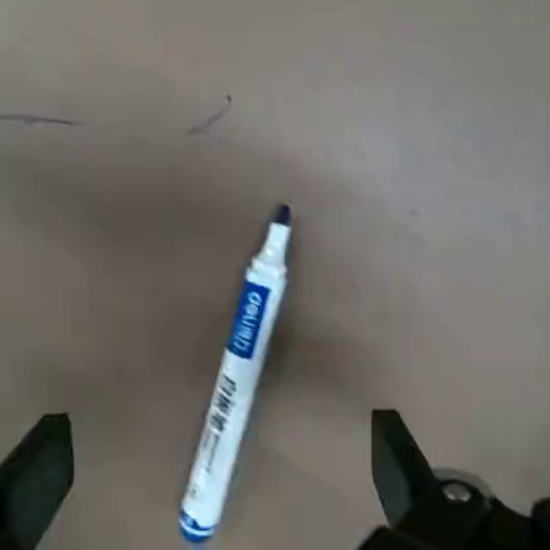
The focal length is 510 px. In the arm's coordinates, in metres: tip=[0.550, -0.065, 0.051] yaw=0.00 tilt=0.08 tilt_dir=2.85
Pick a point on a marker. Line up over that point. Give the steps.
Marker: pixel (266, 279)
Where the gripper would land: (238, 373)
Error right in the image ≈ 0.011 m
Error up in the image ≈ 0.036 m
Image right, in the arm's axes = (cos(yaw), sin(yaw)) = (cos(0.00), sin(0.00)) = (1.000, 0.000)
Image up, in the arm's axes = (-sin(yaw), cos(yaw)) = (0.000, 1.000)
Move = error right * image right + error up * image up = 0.011 * (1.000, 0.000) + 0.036 * (0.000, 1.000) = (0.011, 0.036) m
New position = tip + move = (0.550, -0.065) + (0.011, 0.036) = (0.561, -0.029) m
Length of the move = sqrt(0.011^2 + 0.036^2) = 0.038 m
Lined up already (within 0.02 m)? 0.038 >= 0.02, so no
